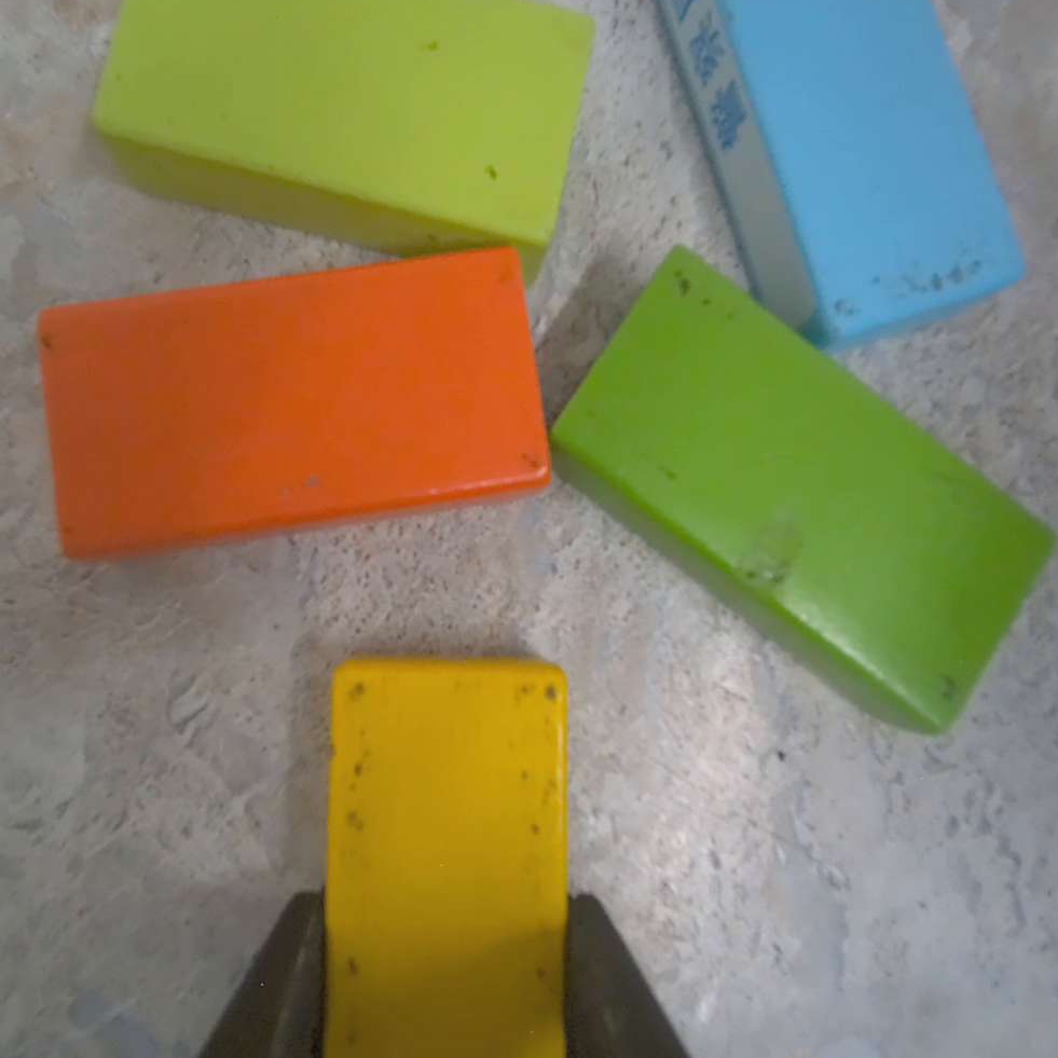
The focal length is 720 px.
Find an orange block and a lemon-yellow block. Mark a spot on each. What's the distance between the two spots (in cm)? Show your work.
Orange block: pixel (285, 404), depth ~ 8.5 cm
Lemon-yellow block: pixel (335, 94), depth ~ 8.8 cm
Gap in the image plane ~ 3.6 cm
Depth gap = 8.8 - 8.5 = 0.3 cm
Straight-line distance = sqrt(gap in the image plane**2 + depth gap**2) = sqrt(3.6**2 + 0.3**2) = 3.6 cm
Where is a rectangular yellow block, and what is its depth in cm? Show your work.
Pixel: (451, 737)
Edges: (327, 892), (566, 893)
Span in pixels = sqrt((566 - 327)**2 + (893 - 892)**2) = 239 px
True span ~ 2.7 cm
Distance from the camera = focal length * true span / span in pixels = 720 * 2.7 / 239 = 8.1 cm
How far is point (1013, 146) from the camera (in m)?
0.105
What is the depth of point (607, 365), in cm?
8.6
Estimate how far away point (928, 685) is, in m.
0.084
